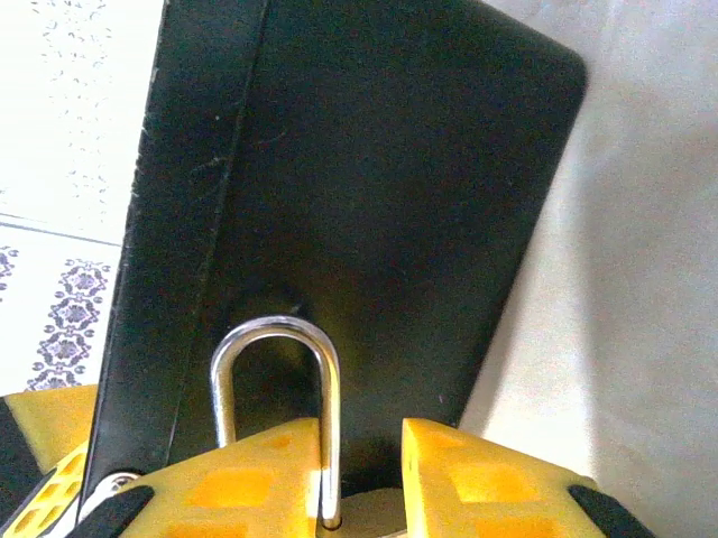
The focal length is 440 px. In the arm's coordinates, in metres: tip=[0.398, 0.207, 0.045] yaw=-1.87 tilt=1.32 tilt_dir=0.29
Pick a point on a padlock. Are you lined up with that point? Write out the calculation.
Padlock: pixel (275, 336)
Going straight down, the gripper lands at: (362, 440)
Error right in the image ≈ 0.007 m (measured parallel to the ground, though from here the point appears left of the landing spot)
Error up in the image ≈ 0.017 m
Image right, in the arm's axes = (cos(yaw), sin(yaw)) = (cos(-1.87), sin(-1.87)) = (-0.295, -0.956)
Image up, in the arm's axes = (-sin(yaw), cos(yaw)) = (0.956, -0.295)
Move = error right * image right + error up * image up = 0.007 * (-0.295, -0.956) + 0.017 * (0.956, -0.295) = (0.014, -0.012) m
Goal = tip + move = (0.398, 0.207) + (0.014, -0.012) = (0.412, 0.195) m
Distance to move = sqrt(0.014^2 + (-0.012)^2) = 0.018 m
Lined up (within 0.02 m)? 0.018 < 0.02, so yes
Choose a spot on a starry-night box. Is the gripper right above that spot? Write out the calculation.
Starry-night box: pixel (371, 167)
Going straight down, the gripper lands at: (362, 440)
Error right in the image ≈ 0.031 m
Error up in the image ≈ 0.045 m
Image right, in the arm's axes = (cos(yaw), sin(yaw)) = (cos(-1.87), sin(-1.87)) = (-0.295, -0.956)
Image up, in the arm's axes = (-sin(yaw), cos(yaw)) = (0.956, -0.295)
Move = error right * image right + error up * image up = 0.031 * (-0.295, -0.956) + 0.045 * (0.956, -0.295) = (0.034, -0.043) m
Goal = tip + move = (0.398, 0.207) + (0.034, -0.043) = (0.432, 0.164) m
Distance to move = sqrt(0.034^2 + (-0.043)^2) = 0.055 m
Lined up (within 0.02 m)? 0.055 >= 0.02, so no
